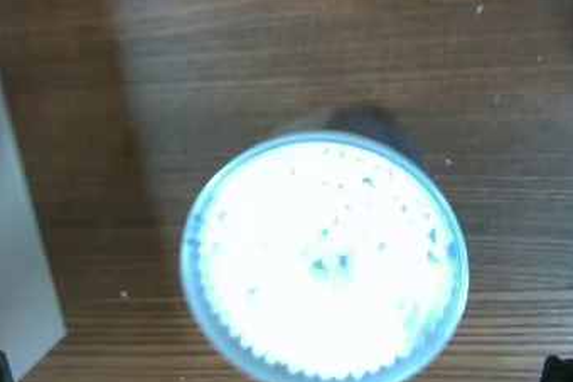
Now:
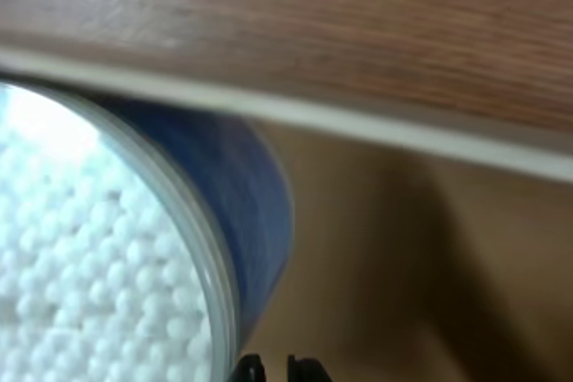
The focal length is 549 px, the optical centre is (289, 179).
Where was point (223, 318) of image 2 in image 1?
moved
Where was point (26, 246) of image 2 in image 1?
moved
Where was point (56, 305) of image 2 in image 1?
moved
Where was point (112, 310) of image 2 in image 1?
moved
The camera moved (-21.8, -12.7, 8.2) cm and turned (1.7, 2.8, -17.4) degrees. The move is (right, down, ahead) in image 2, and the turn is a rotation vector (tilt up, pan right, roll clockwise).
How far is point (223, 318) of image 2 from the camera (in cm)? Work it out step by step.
In image 1: it moved, so can't triangulate
Depth ≈ 8.4 cm
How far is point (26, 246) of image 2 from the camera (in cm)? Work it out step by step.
In image 1: it moved, so can't triangulate
Depth ≈ 8.2 cm
